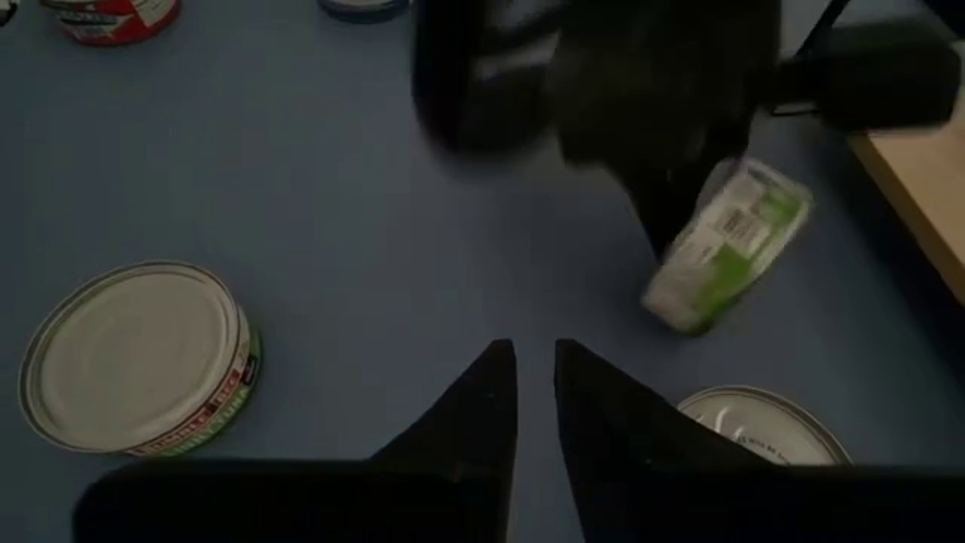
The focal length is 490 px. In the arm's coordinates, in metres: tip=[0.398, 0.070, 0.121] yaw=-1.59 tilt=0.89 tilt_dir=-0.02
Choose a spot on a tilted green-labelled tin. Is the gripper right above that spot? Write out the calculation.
Tilted green-labelled tin: at (729, 242)
Going straight down, the gripper lands at: (509, 457)
Gap right in the image: about 0.083 m
Gap up in the image: about 0.067 m
Image right, in the arm's axes = (cos(yaw), sin(yaw)) = (cos(-1.59), sin(-1.59)) = (-0.019, -1.000)
Image up, in the arm's axes = (-sin(yaw), cos(yaw)) = (1.000, -0.019)
Move = gap right * image right + gap up * image up = 0.083 * (-0.019, -1.000) + 0.067 * (1.000, -0.019) = (0.065, -0.084) m
Goal = tip + move = (0.398, 0.070) + (0.065, -0.084) = (0.463, -0.014) m
Distance to move = sqrt(0.065^2 + (-0.084)^2) = 0.106 m
Lined up (within 0.02 m)? 0.106 >= 0.02, so no
